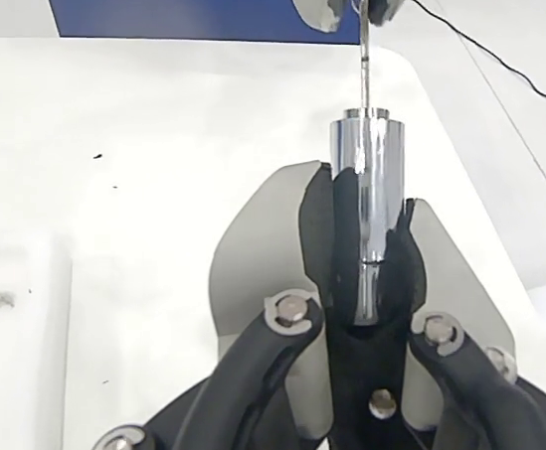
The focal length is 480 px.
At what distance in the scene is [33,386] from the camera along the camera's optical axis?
300 mm

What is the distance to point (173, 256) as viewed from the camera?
403 millimetres

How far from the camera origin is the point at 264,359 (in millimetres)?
83

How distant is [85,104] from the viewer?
1.676ft

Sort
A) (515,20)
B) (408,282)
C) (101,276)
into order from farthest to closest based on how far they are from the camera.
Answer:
1. (515,20)
2. (101,276)
3. (408,282)

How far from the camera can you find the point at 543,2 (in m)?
2.068

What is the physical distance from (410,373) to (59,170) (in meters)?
0.431

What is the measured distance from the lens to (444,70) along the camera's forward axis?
1.659m

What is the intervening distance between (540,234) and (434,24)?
1.072 metres

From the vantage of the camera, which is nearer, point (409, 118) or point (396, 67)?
point (409, 118)

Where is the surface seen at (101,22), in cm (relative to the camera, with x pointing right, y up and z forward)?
(-21.5, 25.7, 63.9)

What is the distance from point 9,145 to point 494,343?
48.4 cm

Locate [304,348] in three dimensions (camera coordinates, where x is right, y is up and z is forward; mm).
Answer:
(6, -22, 87)

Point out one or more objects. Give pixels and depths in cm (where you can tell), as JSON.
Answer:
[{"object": "lock", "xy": [369, 196], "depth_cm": 11.6}, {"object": "key", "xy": [365, 60]}]

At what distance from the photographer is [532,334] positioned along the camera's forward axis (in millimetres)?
361

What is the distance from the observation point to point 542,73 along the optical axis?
1697 mm

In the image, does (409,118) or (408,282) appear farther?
(409,118)

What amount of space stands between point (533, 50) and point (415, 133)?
5.596 feet
